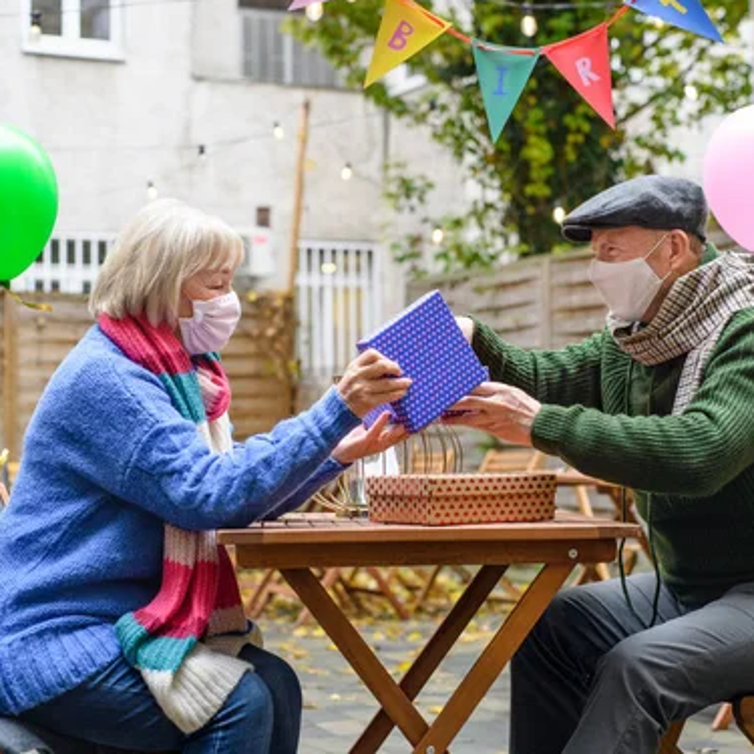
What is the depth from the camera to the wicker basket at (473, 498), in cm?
301.2
